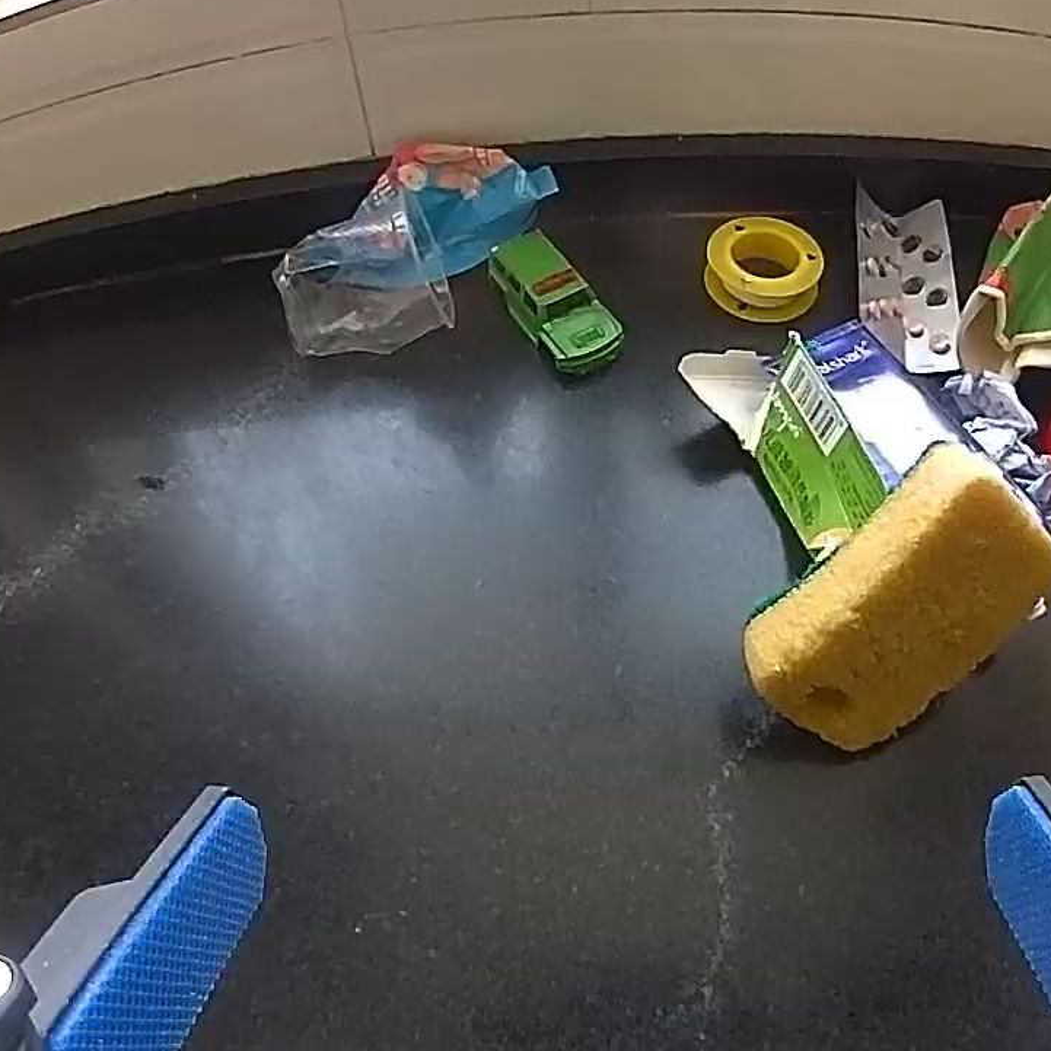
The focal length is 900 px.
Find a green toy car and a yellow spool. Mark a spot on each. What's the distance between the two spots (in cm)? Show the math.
Green toy car: at (557, 305), depth: about 38.8 cm
Yellow spool: at (761, 266), depth: about 42.5 cm
Difference across the image: about 10.3 cm
Depth difference = 42.5 - 38.8 = 3.7 cm
Distance = sqrt(difference across the image^2 + depth difference^2) = sqrt(10.3^2 + 3.7^2) = 10.9 cm
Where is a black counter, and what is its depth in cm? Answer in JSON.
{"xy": [319, 645], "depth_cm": 33.4}
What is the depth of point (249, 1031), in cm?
26.1
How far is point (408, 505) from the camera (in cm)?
36.4
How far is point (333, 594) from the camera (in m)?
0.344
